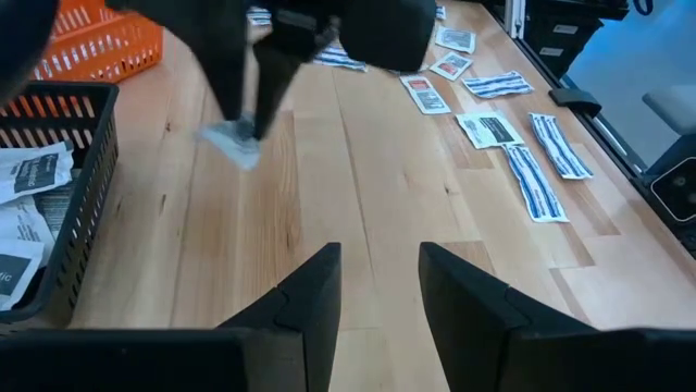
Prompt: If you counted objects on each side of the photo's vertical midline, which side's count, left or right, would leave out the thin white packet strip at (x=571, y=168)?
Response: Left

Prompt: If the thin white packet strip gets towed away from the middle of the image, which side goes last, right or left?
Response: Left

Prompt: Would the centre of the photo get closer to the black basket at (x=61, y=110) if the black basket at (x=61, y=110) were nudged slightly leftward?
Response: No

